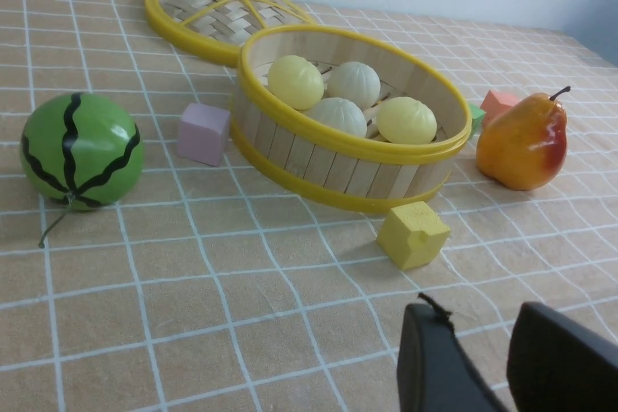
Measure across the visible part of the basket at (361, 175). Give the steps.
Real size ≈ 19.4 cm
Edges: (236, 82), (454, 157)
Apparent size = √((454 − 236)² + (157 − 82)²) = 231 px
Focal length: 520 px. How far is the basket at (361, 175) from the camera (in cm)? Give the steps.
Distance = focal length × real size / apparent size = 520 × 19.4 / 231 = 43.7 cm
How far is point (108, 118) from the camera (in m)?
0.327
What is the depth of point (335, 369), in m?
0.312
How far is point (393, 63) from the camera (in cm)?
55.1
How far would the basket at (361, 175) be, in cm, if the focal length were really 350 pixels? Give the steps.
Distance = focal length × real size / apparent size = 350 × 19.4 / 231 = 29.4 cm
